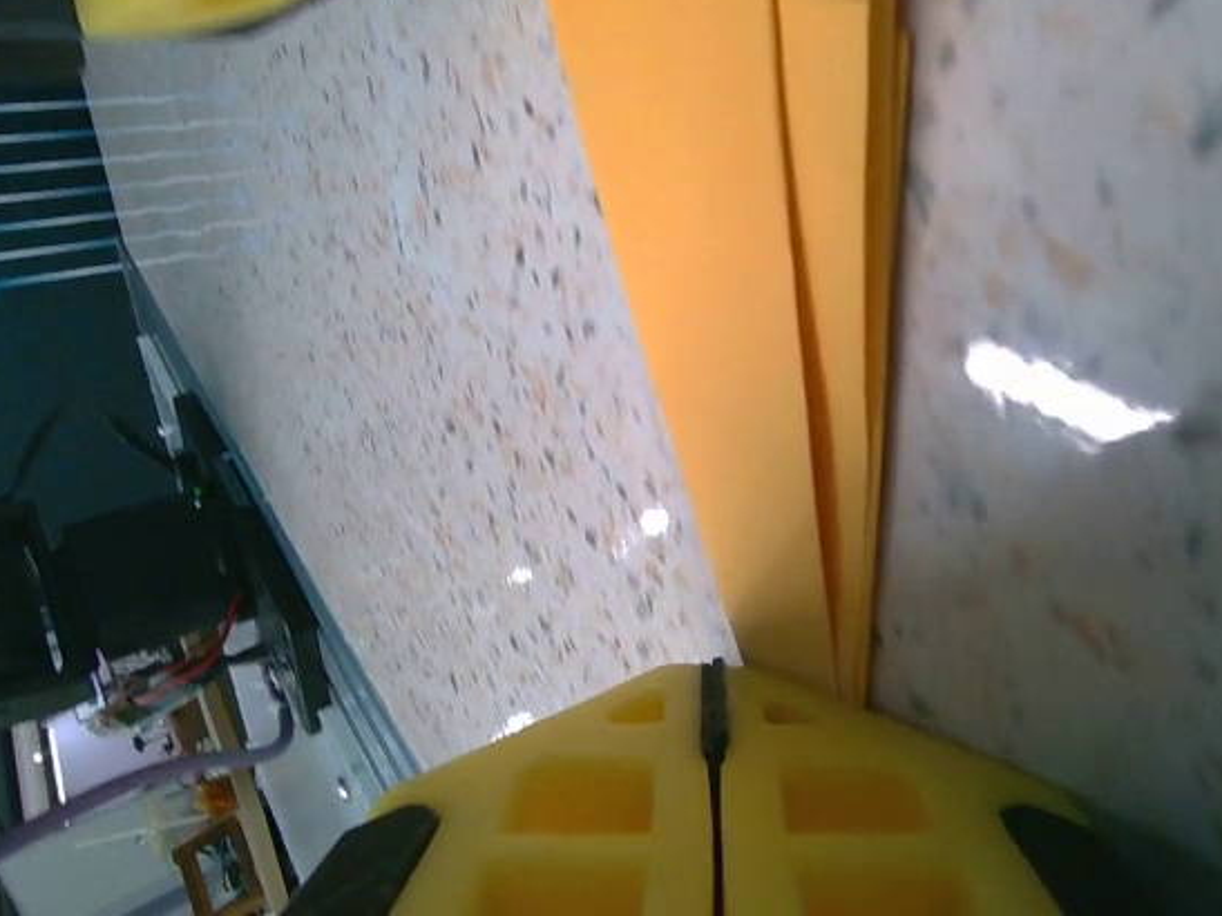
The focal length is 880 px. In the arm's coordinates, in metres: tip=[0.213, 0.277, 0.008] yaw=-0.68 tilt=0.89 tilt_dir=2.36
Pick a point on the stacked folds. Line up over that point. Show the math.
Stacked folds: pixel (724, 246)
Spot straight below the gripper: (750, 694)
Offset right in the image ≈ 0.003 m
Offset up in the image ≈ 0.051 m
Image right, in the arm's axes = (cos(yaw), sin(yaw)) = (cos(-0.68), sin(-0.68)) = (0.778, -0.629)
Image up, in the arm's axes = (-sin(yaw), cos(yaw)) = (0.629, 0.778)
Move = offset right × image right + offset up × image up = 0.003 × (0.778, -0.629) + 0.051 × (0.629, 0.778) = (0.034, 0.038) m
New position = tip + move = (0.213, 0.277) + (0.034, 0.038) = (0.247, 0.315) m
Distance to move = √(0.034² + 0.038²) = 0.051 m
Lined up before the move (within 0.02 m)? 0.051 ≥ 0.02, so no
